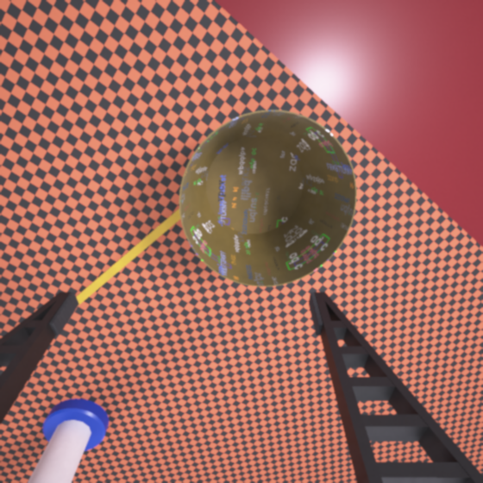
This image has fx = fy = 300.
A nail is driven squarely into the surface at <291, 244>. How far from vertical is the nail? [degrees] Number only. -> 77
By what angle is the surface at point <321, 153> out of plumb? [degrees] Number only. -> 10
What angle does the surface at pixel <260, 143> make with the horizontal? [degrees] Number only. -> 0
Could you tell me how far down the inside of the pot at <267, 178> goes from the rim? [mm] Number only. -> 104
